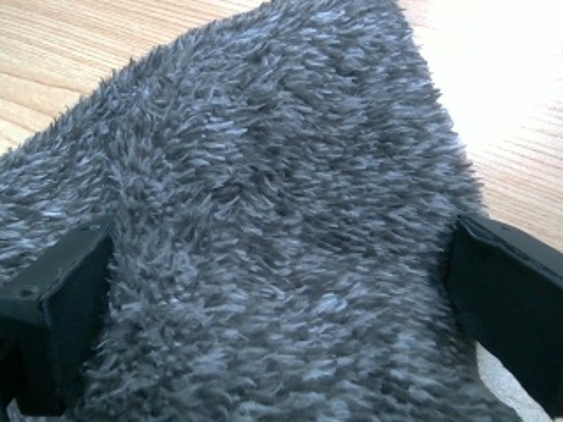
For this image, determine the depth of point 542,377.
2.6 inches.
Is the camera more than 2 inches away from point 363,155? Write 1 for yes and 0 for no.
1
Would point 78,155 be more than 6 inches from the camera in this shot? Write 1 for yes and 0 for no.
0
